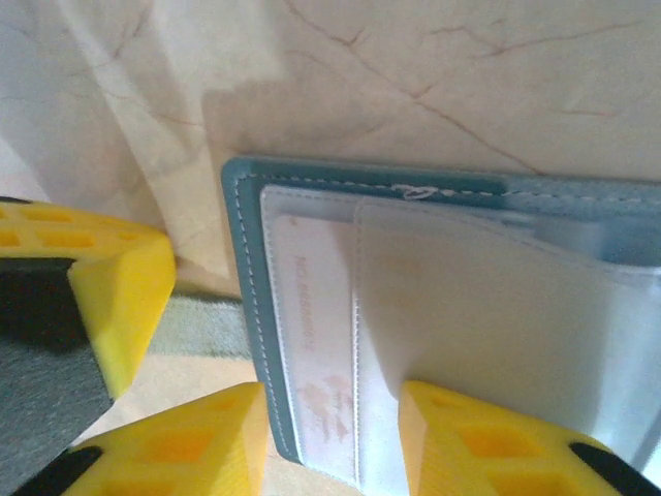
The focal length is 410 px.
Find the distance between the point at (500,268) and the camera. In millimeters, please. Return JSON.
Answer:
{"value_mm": 72}
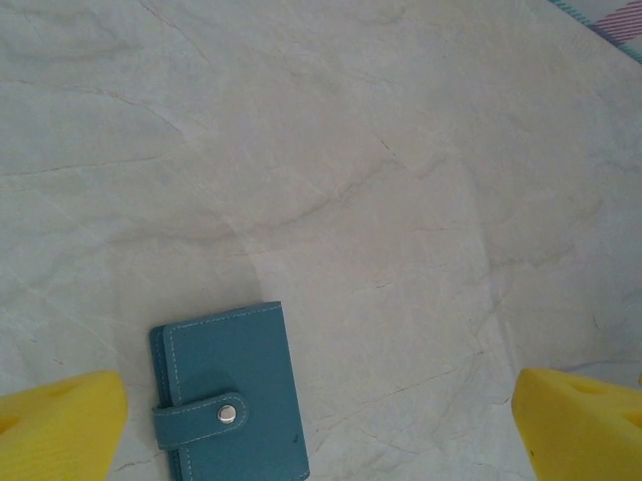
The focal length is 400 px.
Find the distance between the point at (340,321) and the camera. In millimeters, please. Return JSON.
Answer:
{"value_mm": 280}
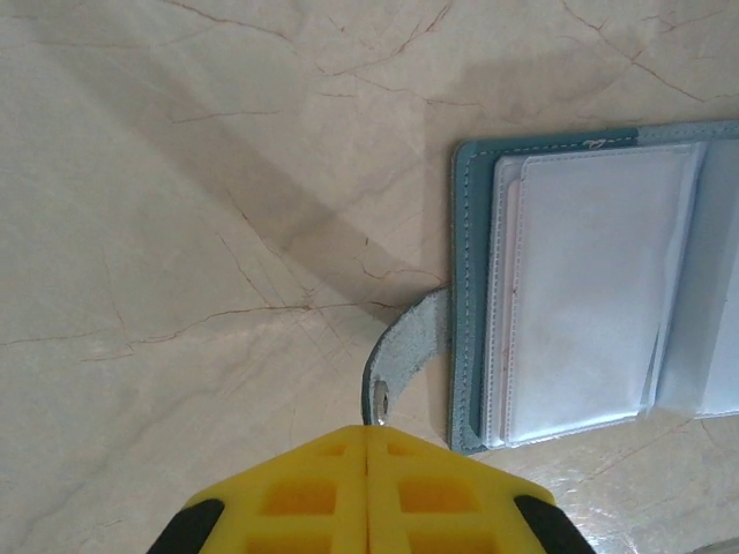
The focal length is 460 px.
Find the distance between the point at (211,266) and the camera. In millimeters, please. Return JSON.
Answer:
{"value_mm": 116}
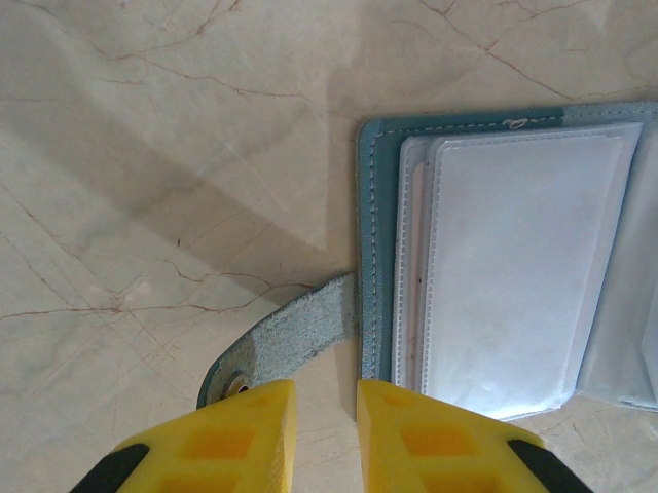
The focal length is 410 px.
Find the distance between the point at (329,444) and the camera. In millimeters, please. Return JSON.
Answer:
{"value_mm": 139}
